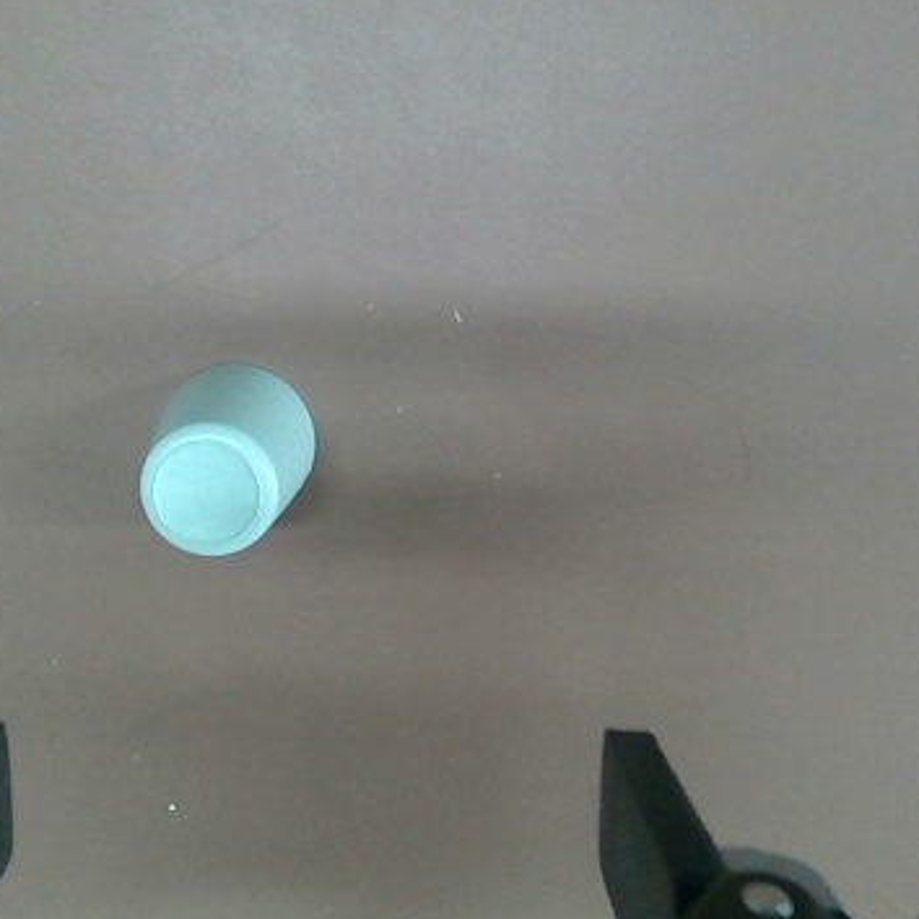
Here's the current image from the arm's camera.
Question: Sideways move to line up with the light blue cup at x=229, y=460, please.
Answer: That's 4.8 centimeters left.

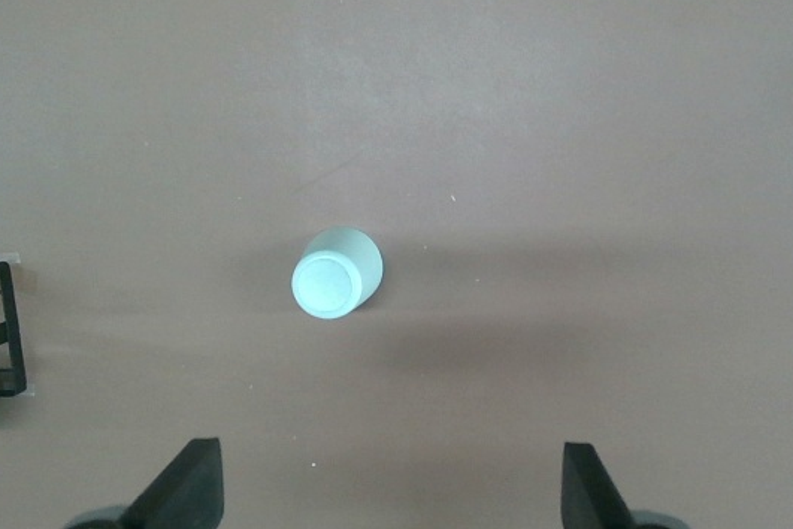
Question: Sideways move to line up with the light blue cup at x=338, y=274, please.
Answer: That's 6.4 centimeters left.

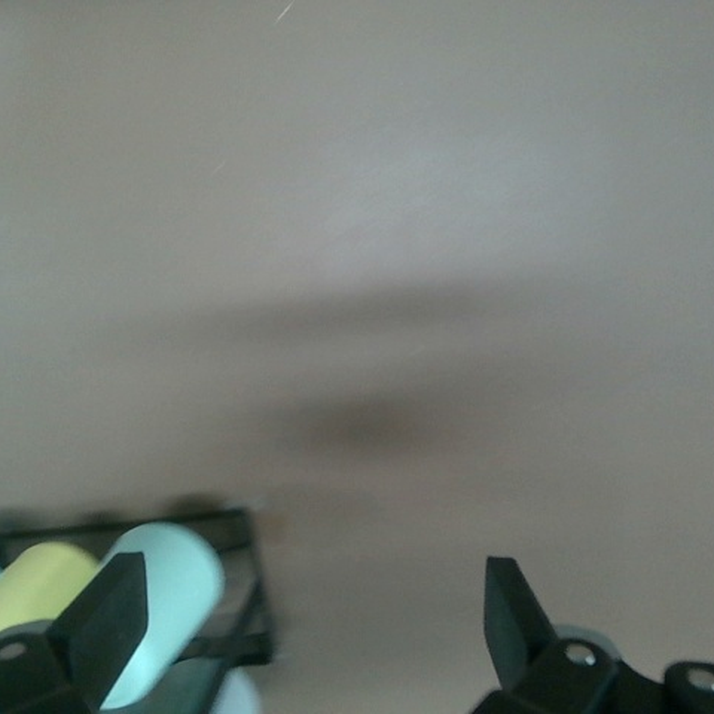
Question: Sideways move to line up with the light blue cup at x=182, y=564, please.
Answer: That's 9.7 centimeters left.

